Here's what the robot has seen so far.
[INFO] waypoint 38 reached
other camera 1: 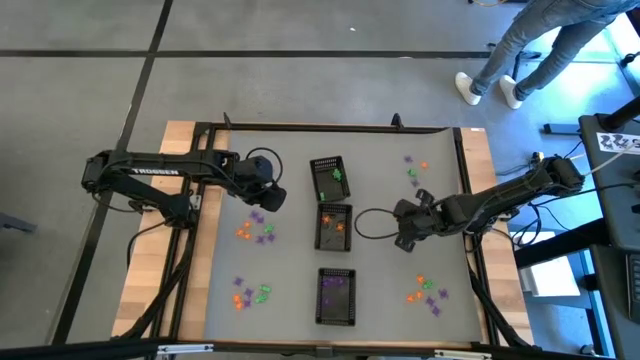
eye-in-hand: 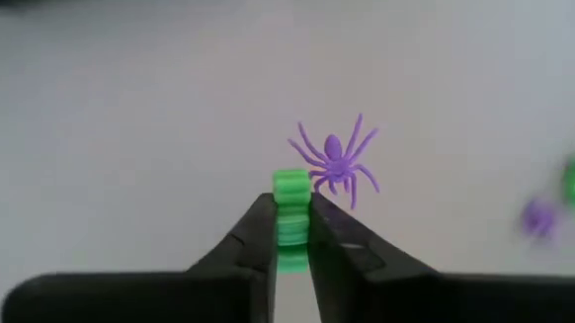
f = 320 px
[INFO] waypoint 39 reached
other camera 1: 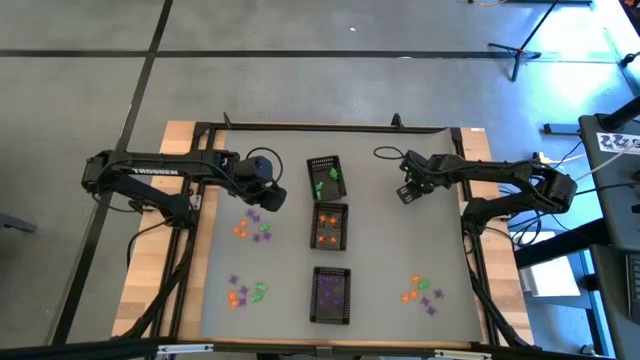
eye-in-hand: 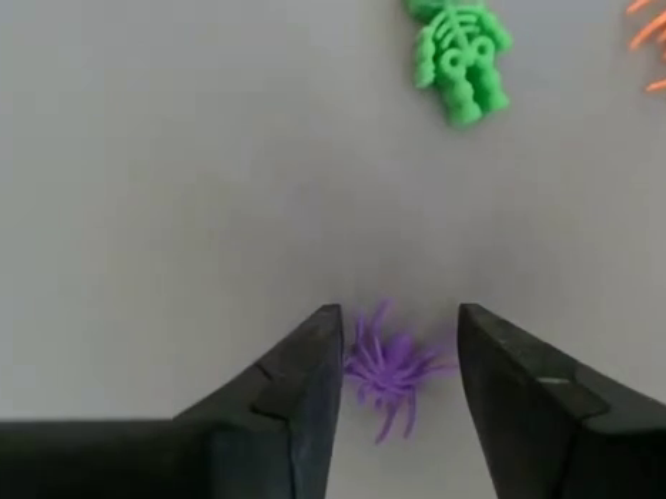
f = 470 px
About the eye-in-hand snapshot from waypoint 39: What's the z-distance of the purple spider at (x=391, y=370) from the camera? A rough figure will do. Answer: around 5 in
